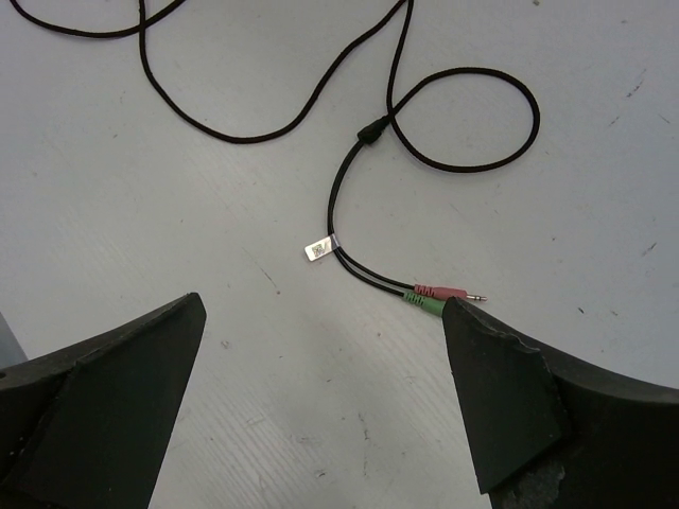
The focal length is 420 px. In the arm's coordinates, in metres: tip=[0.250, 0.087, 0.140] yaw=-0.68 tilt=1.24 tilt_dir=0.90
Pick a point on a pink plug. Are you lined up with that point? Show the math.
Pink plug: pixel (437, 292)
Where the gripper would land if lowered straight down: (331, 353)
Gap right in the image ≈ 0.070 m
Gap up in the image ≈ 0.040 m
Image right, in the arm's axes = (cos(yaw), sin(yaw)) = (cos(-0.68), sin(-0.68)) = (0.778, -0.629)
Image up, in the arm's axes = (-sin(yaw), cos(yaw)) = (0.629, 0.778)
Move = gap right × image right + gap up × image up = 0.070 × (0.778, -0.629) + 0.040 × (0.629, 0.778) = (0.080, -0.013) m
Target = tip + move = (0.250, 0.087) + (0.080, -0.013) = (0.330, 0.074) m
Length of the move = √(0.080² + (-0.013)²) = 0.081 m
Lined up (within 0.02 m)? 0.081 ≥ 0.02, so no
